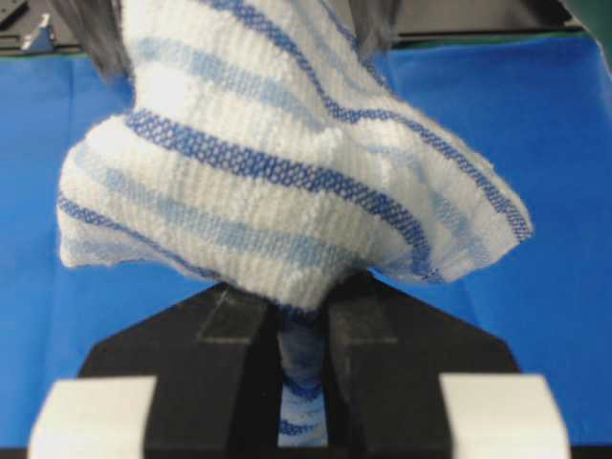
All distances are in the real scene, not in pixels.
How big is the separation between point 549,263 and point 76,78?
424 millimetres

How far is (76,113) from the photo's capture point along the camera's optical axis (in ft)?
1.722

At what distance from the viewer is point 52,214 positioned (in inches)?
17.70

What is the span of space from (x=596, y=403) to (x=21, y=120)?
47.6cm

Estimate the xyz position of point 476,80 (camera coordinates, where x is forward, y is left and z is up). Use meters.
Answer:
(0.564, -0.158, 0.144)

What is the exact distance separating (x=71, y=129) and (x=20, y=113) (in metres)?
0.050

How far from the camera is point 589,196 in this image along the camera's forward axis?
481 millimetres

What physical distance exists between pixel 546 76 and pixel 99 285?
43.1cm

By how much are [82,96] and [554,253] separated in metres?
0.406

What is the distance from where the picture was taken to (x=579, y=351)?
39.6 centimetres

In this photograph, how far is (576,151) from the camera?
51.2cm

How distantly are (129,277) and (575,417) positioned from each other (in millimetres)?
293

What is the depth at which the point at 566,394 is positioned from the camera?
0.376 m

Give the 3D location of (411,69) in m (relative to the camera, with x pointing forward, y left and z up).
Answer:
(0.572, -0.100, 0.157)

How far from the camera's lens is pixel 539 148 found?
51.3 centimetres

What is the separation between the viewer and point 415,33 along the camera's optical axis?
0.613 m

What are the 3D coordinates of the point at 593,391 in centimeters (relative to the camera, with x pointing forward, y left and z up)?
(38.0, -17.8, -9.3)

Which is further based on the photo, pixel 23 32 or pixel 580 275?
pixel 23 32

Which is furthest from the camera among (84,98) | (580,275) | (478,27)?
(478,27)

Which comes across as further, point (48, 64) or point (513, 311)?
point (48, 64)

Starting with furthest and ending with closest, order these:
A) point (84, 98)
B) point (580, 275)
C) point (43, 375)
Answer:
point (84, 98)
point (580, 275)
point (43, 375)

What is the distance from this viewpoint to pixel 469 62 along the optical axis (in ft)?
1.898

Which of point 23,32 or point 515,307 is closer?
point 515,307
